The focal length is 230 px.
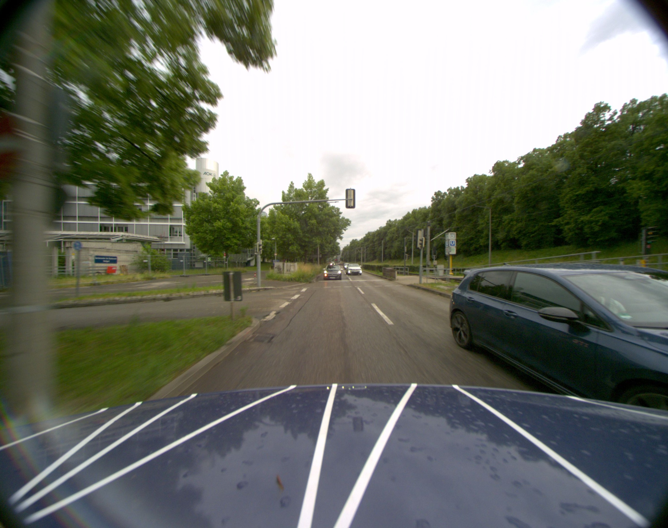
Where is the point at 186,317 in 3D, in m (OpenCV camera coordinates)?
(-4.86, 1.67, 7.67)

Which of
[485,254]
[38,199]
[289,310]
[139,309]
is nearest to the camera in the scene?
[38,199]

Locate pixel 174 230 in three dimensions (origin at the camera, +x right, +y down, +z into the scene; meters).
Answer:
(-30.78, -6.89, 44.89)

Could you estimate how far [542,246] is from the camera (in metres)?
35.2

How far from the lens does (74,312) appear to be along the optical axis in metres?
9.07

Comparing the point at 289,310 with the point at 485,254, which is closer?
the point at 289,310

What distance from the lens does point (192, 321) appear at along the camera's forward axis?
7058mm

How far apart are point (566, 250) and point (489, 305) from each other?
38.1 m

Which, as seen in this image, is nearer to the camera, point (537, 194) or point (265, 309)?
point (265, 309)

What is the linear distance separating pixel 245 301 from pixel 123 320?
434cm

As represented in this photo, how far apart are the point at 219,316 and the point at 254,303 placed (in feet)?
8.68

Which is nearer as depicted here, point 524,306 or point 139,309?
point 524,306

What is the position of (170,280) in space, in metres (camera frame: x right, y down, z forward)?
(-13.11, 1.11, 18.71)

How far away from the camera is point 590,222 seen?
26.8 m

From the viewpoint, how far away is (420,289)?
12897mm

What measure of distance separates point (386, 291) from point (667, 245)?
30.5m

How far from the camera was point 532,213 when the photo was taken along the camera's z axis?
3592 cm

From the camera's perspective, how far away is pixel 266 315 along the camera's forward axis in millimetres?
7807

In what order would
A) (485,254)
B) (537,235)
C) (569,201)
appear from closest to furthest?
(569,201) < (537,235) < (485,254)

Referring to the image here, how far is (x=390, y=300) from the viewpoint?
33.2 ft

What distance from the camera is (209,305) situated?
32.8 ft

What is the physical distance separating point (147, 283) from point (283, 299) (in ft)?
39.2

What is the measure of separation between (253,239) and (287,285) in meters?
18.8
